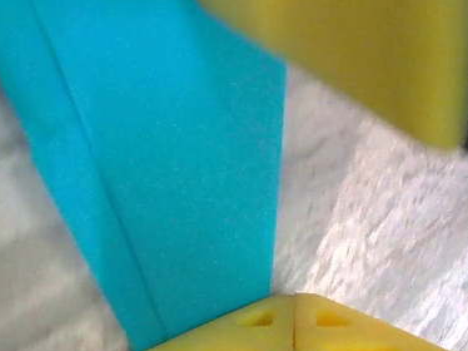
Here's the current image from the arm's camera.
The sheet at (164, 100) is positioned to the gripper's left.
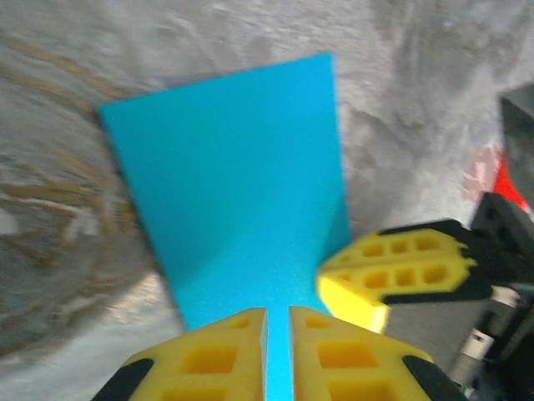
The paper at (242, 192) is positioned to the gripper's left.
